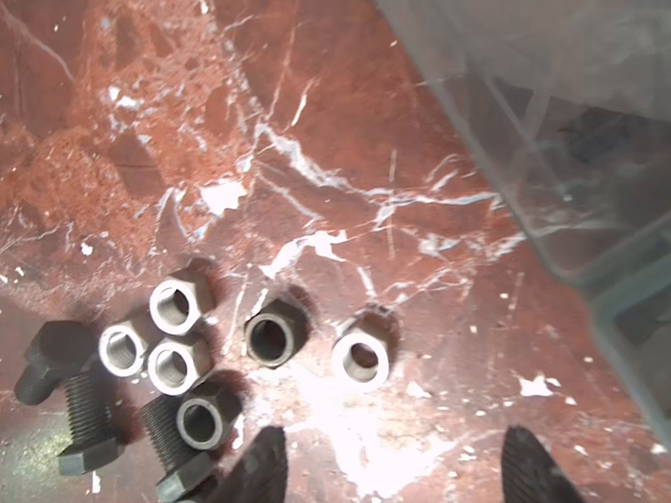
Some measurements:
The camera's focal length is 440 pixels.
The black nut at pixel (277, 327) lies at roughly 7.8 inches from the camera.
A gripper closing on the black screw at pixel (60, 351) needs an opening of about 0.9 inches.
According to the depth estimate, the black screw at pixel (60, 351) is 8.0 inches from the camera.
